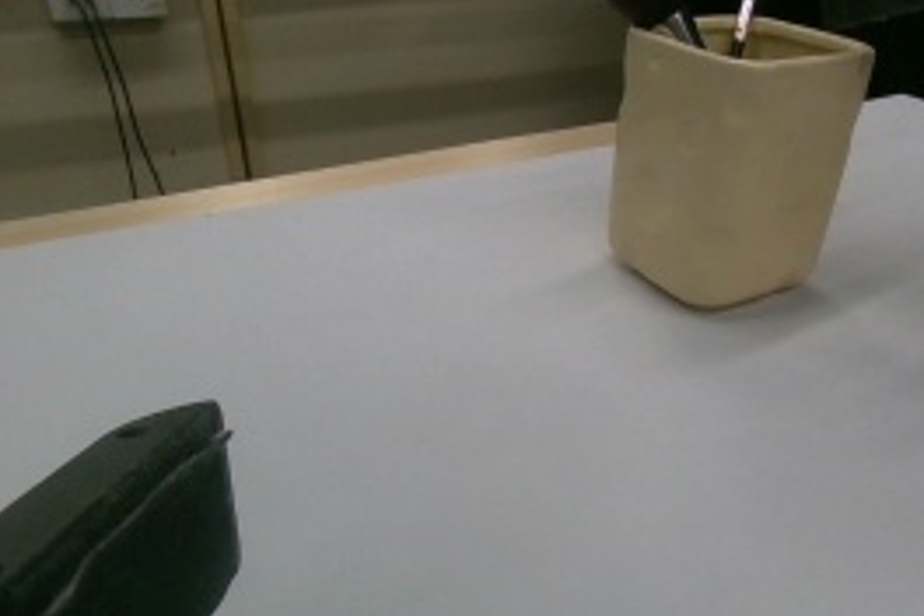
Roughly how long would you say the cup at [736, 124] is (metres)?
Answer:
0.14
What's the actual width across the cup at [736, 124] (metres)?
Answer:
0.10
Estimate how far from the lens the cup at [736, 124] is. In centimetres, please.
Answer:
29
